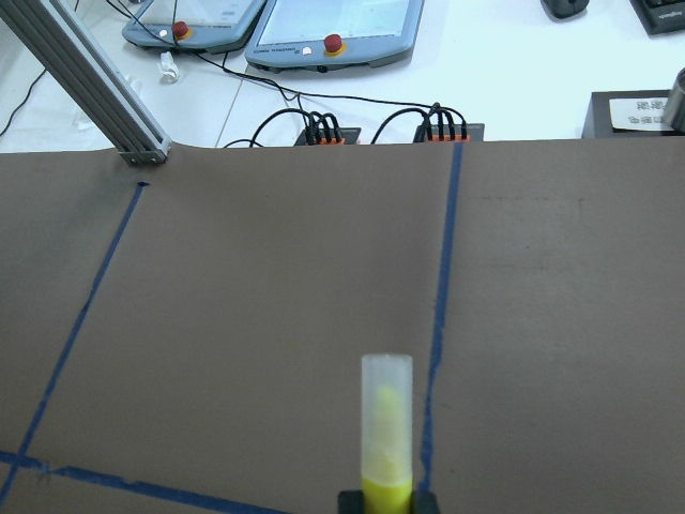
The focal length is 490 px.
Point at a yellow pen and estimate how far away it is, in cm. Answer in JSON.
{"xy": [386, 372], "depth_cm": 14.3}
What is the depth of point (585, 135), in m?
0.609
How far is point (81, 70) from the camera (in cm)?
53.2
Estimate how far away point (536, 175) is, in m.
0.515
